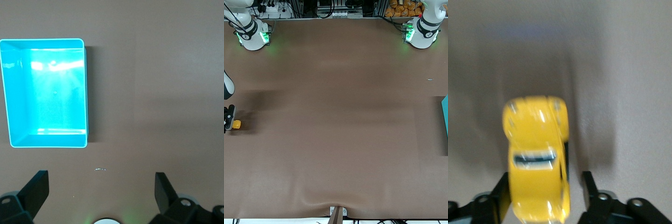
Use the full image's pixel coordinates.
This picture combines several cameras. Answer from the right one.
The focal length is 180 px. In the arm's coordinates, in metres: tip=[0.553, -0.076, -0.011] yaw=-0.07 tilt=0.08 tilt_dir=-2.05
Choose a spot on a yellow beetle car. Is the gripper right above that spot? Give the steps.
Yellow beetle car: pixel (537, 158)
Spot straight below the gripper: (548, 178)
Gap right in the picture: about -0.003 m
Gap up in the picture: about 0.039 m
Picture right, in the arm's axes = (cos(yaw), sin(yaw)) = (cos(-0.07), sin(-0.07)) = (0.998, -0.070)
Picture up, in the arm's axes = (-sin(yaw), cos(yaw)) = (0.070, 0.998)
Move = gap right * picture right + gap up * picture up = -0.003 * (0.998, -0.070) + 0.039 * (0.070, 0.998) = (0.000, 0.039) m
New position = tip + move = (0.553, -0.076) + (0.000, 0.039) = (0.553, -0.037) m
Distance to move = sqrt(0.000^2 + 0.039^2) = 0.039 m
Lined up (within 0.02 m)? 0.039 >= 0.02, so no
